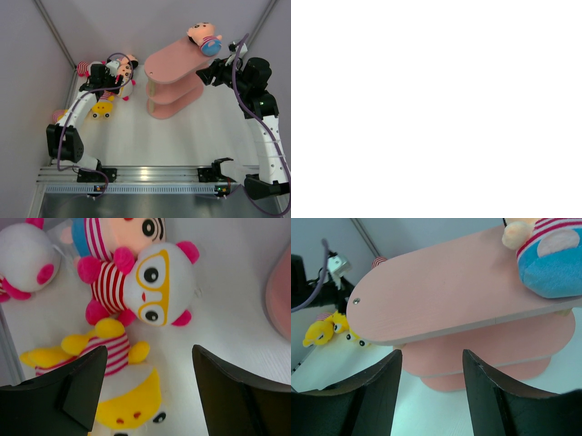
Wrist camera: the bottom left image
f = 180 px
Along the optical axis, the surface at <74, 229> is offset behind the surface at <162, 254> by 5 cm.
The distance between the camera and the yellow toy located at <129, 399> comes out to 25 cm.
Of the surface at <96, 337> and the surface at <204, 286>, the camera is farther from the surface at <204, 286>.
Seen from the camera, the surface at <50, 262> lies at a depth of 31 cm.
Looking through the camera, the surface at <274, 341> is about 29 cm away.
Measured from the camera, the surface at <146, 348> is 28 cm away.
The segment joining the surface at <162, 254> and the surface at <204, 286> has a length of 11 cm.
